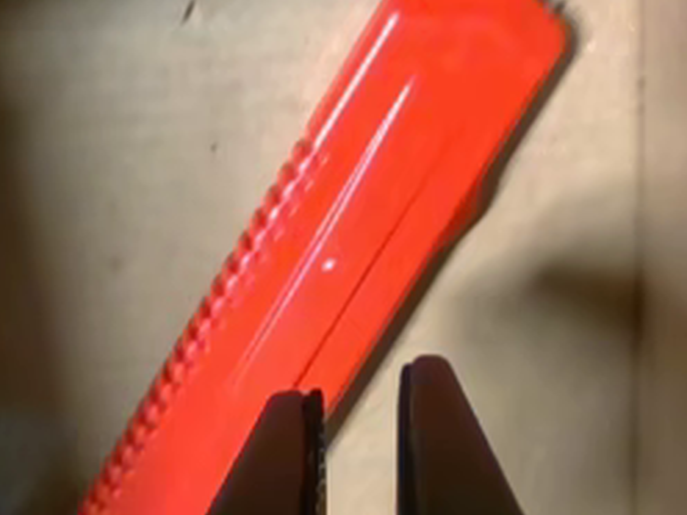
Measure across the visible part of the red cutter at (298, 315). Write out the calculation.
True size ≈ 2.6 cm
Opposite edges: (222, 270), (372, 359)
Size in the image = √((372 − 222)² + (359 − 270)²) = 174 px
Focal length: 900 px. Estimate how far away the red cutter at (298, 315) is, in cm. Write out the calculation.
Depth = focal length × true size ÷ size in the image = 900 × 2.6 ÷ 174 = 13.4 cm
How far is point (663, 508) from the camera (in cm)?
14.0
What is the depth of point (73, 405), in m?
0.149
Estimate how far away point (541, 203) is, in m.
0.136
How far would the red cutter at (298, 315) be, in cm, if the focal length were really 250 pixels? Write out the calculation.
Depth = focal length × true size ÷ size in the image = 250 × 2.6 ÷ 174 = 3.7 cm
